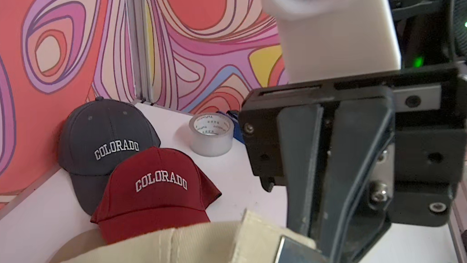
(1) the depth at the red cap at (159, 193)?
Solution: 43.9 centimetres.
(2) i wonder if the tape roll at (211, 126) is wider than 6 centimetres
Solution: Yes.
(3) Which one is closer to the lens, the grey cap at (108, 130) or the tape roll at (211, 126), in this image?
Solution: The grey cap.
